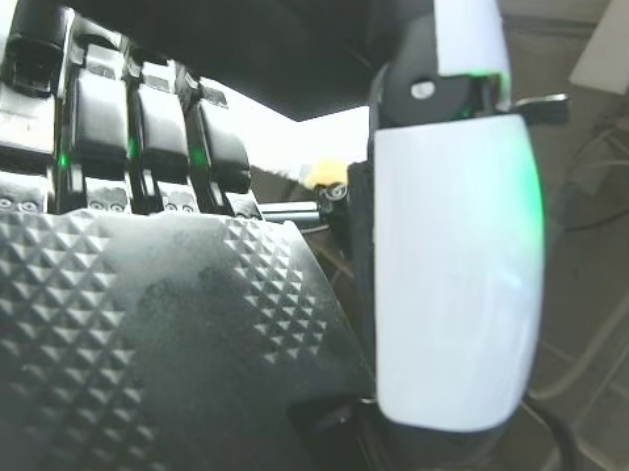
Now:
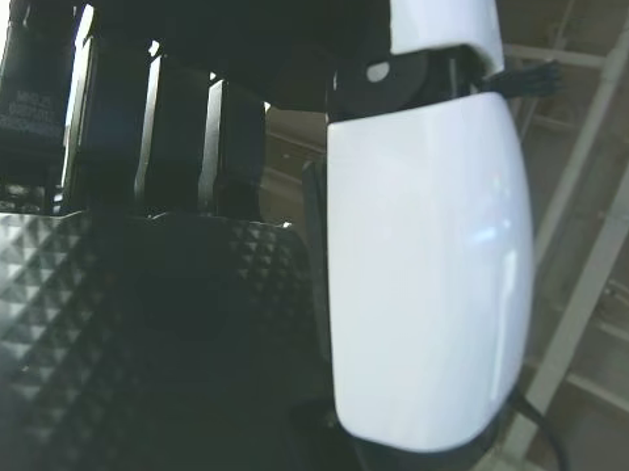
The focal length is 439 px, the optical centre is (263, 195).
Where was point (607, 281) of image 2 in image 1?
out of view
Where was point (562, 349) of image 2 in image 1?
out of view
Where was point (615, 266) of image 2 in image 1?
out of view
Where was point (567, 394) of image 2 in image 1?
out of view
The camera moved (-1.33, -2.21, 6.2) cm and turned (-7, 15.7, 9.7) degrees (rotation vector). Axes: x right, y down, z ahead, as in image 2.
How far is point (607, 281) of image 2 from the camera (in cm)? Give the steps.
In image 1: out of view, so can't triangulate
Depth by eye ≈ 190.7 cm
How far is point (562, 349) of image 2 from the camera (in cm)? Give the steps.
In image 1: out of view, so can't triangulate
Depth by eye ≈ 189.9 cm
